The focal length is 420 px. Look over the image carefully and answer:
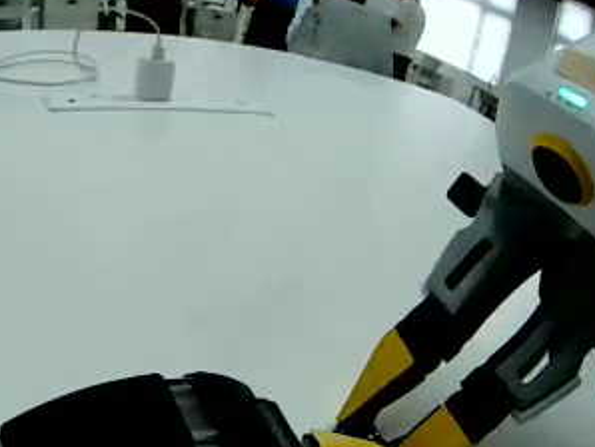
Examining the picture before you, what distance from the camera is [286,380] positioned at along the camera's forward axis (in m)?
0.194

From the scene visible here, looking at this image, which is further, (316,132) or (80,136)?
(316,132)

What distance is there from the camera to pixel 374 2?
6161 millimetres

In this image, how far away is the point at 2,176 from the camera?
251 millimetres

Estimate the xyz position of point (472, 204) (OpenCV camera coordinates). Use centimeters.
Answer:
(11.4, -1.2, 25.8)

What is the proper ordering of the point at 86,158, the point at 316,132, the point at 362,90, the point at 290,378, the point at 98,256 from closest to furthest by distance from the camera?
1. the point at 290,378
2. the point at 98,256
3. the point at 86,158
4. the point at 316,132
5. the point at 362,90

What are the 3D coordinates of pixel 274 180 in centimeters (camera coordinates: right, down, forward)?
(-2.0, -3.8, 37.9)

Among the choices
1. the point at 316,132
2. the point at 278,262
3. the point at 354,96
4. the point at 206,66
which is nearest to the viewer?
the point at 278,262

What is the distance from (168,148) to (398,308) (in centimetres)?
24.3

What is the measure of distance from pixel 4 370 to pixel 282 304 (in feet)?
0.496

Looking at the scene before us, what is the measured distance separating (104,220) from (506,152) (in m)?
0.228

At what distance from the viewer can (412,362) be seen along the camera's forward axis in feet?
0.560

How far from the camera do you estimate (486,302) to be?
17.0cm

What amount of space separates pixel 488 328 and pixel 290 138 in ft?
1.017

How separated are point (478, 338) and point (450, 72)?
6.044 m

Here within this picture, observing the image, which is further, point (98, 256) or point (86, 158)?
point (86, 158)

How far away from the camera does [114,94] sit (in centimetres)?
46.5

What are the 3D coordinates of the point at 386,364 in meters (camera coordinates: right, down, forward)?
(0.041, 0.059, 0.176)

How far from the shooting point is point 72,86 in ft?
1.503

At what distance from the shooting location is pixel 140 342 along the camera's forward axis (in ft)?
0.595

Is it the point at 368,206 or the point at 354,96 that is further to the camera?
the point at 354,96

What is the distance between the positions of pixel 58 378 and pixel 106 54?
663 millimetres

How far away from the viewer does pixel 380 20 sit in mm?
1670
